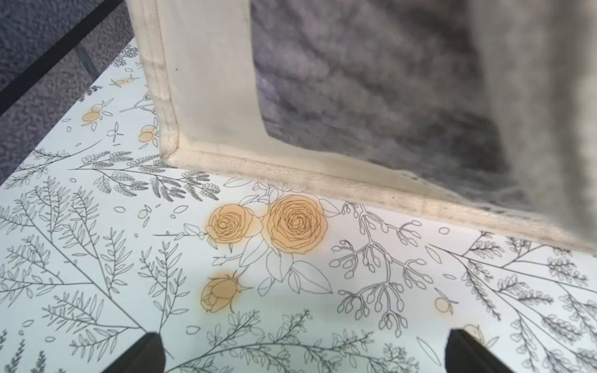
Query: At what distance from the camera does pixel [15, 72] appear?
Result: Roughly 0.253 m.
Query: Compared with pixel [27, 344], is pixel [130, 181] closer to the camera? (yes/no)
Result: No.
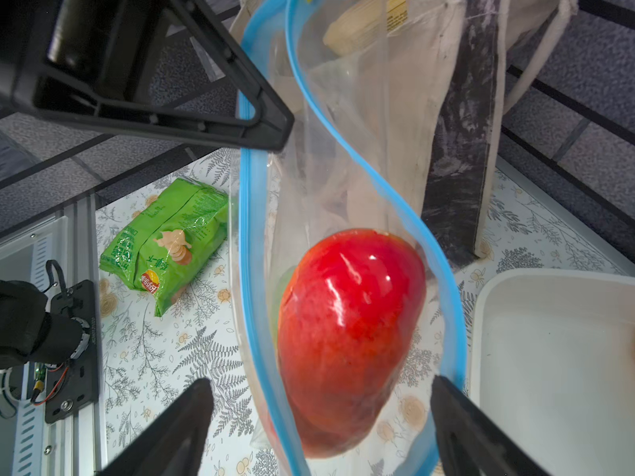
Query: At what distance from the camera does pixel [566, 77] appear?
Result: Roughly 0.358 m.
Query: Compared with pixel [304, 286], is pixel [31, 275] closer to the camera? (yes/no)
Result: No.
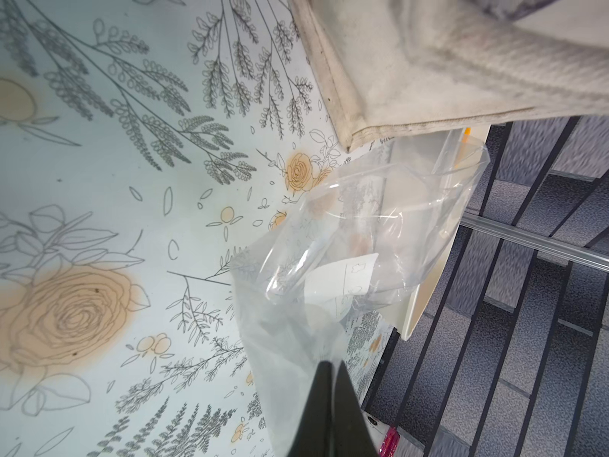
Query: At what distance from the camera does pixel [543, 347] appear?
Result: Roughly 0.632 m.
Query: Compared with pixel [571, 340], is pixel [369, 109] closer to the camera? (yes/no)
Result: Yes.
